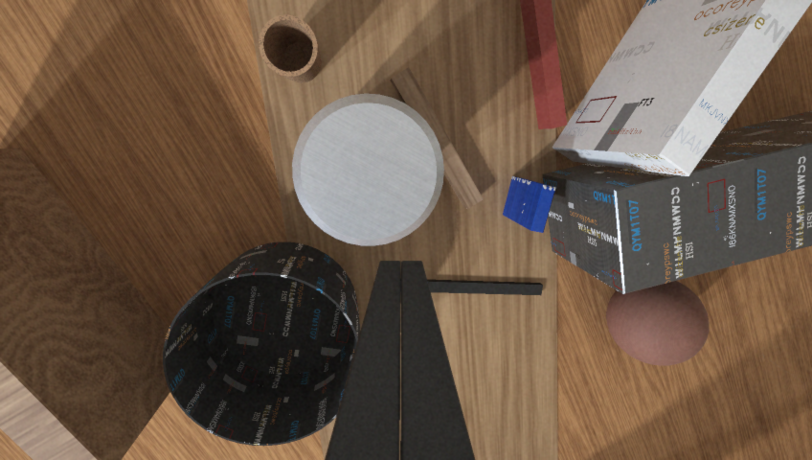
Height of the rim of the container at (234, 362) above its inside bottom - 7.2 cm
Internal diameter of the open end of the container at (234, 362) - 10.9 cm
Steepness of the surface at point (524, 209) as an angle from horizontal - 90°
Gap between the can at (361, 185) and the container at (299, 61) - 2.7 cm
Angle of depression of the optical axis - 75°
